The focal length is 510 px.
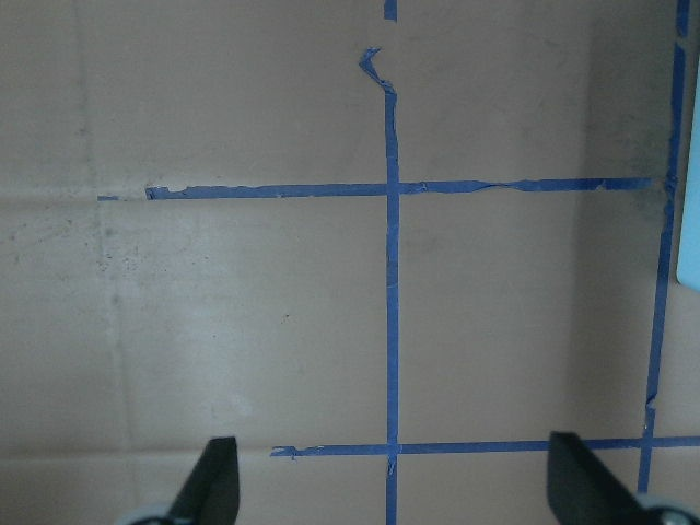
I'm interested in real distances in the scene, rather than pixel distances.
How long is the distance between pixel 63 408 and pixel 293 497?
229 millimetres

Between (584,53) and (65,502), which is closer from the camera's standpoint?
(584,53)

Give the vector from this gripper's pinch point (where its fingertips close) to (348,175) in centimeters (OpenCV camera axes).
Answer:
(-1.8, -13.1, 27.0)

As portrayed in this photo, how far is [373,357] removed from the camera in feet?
1.503

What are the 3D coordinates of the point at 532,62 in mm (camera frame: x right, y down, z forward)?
(144, -161, 415)

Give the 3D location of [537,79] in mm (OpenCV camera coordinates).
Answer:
(150, -149, 417)

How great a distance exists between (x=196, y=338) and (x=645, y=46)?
45.6cm

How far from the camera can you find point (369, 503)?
48.4 centimetres

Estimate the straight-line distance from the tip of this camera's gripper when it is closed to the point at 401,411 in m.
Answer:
0.320

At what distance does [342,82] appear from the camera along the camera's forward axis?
416 mm

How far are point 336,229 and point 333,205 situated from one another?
0.069 feet

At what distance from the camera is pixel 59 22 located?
1.331 feet

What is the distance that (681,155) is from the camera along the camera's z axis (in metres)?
0.429

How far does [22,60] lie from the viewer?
41.1 centimetres

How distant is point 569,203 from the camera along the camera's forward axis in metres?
0.436

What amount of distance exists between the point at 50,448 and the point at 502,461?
16.73 inches

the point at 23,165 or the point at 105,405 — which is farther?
the point at 105,405

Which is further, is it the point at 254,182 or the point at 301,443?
the point at 301,443

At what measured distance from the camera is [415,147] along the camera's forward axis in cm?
42.6

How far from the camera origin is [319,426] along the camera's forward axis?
46.9cm

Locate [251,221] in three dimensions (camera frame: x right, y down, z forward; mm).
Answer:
(-91, -32, 436)

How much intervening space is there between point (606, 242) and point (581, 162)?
74 mm

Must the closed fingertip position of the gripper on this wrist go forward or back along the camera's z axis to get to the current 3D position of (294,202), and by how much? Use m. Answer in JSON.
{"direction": "forward", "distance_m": 0.274}

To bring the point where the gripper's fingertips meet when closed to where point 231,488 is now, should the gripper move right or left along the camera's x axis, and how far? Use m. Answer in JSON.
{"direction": "left", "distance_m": 0.045}

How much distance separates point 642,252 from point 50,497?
593 millimetres
